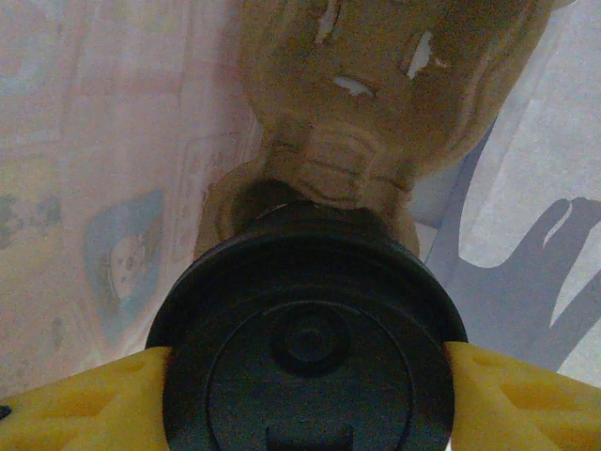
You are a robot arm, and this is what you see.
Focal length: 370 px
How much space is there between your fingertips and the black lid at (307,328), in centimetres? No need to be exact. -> 2 centimetres
